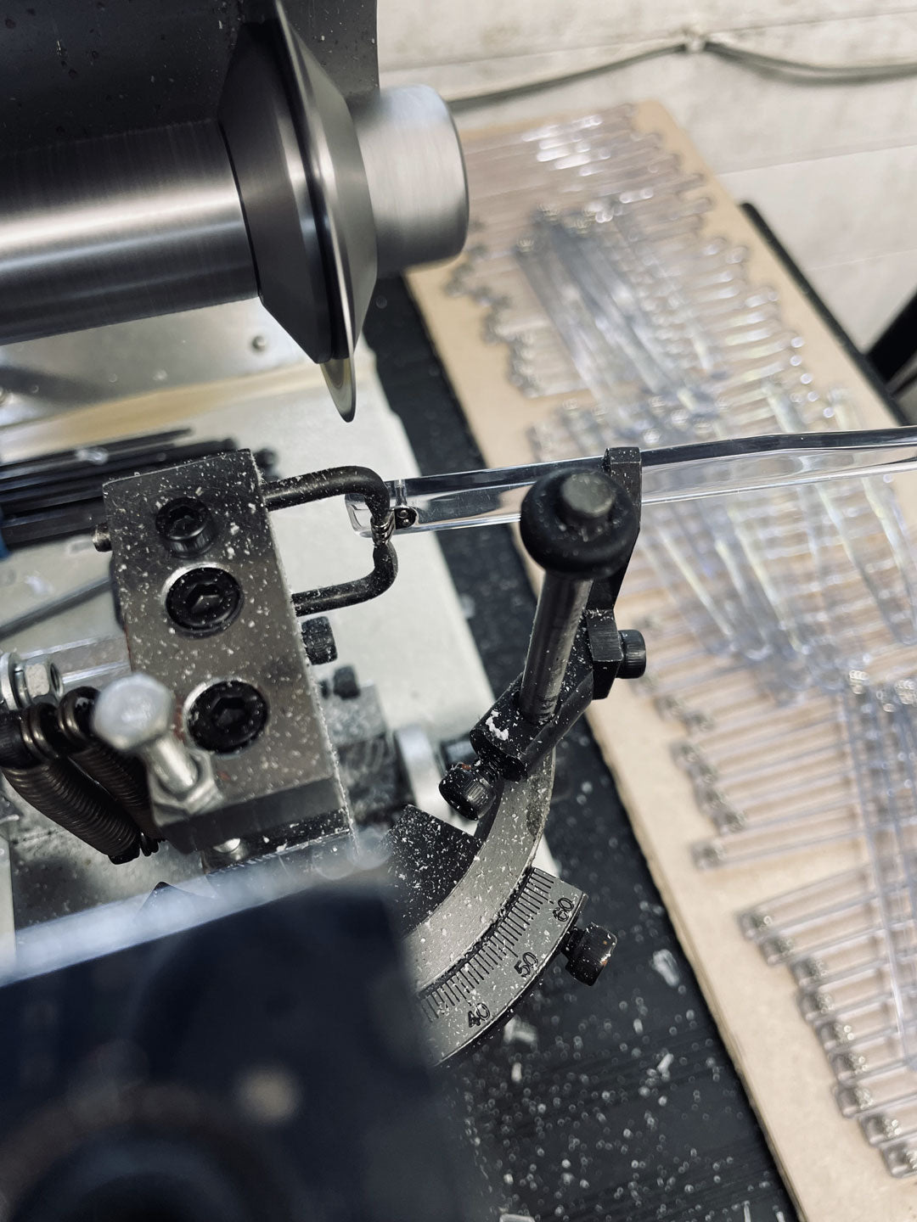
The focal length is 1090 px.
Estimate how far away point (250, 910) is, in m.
0.133
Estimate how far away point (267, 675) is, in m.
0.139
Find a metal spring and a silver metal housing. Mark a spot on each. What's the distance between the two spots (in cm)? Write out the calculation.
Metal spring: at (105, 761), depth ≈ 14.0 cm
Silver metal housing: at (227, 653), depth ≈ 14.0 cm
Difference across the image ≈ 2.1 cm
Depth difference = 14.0 - 14.0 = 0.0 cm
Distance = sqrt(difference across the image^2 + depth difference^2) = sqrt(2.1^2 + 0.0^2) = 2.1 cm
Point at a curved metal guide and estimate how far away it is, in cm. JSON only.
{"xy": [480, 910], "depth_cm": 16.8}
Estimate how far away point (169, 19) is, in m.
0.158
